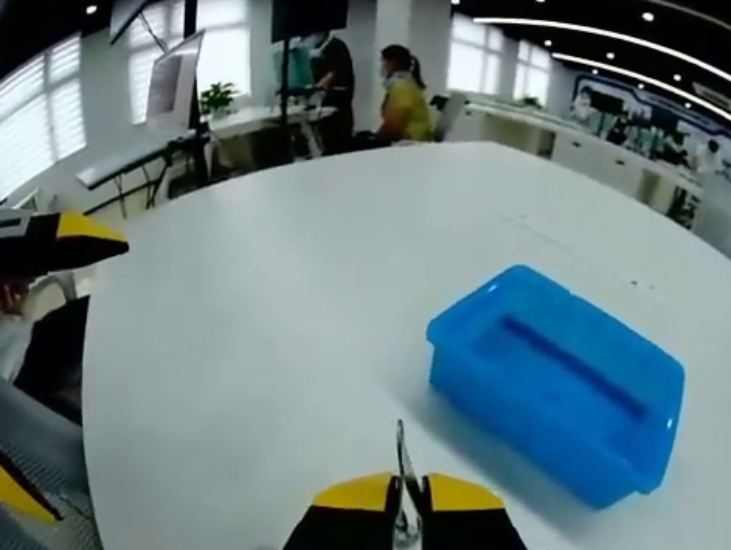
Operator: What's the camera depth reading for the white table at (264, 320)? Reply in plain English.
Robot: About 10.9 in from the camera.
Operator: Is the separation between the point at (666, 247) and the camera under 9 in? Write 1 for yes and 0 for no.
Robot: 0
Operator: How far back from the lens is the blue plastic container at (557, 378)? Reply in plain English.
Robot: It's roughly 8.3 in from the lens.
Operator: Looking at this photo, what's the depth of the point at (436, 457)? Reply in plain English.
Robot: Roughly 6.7 in.
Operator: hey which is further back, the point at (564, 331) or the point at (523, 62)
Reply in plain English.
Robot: Probably the point at (523, 62).
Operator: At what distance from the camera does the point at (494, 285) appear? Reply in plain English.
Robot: 9.1 in or so.
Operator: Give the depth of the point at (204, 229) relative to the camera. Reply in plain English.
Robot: Looks like 17.4 in.
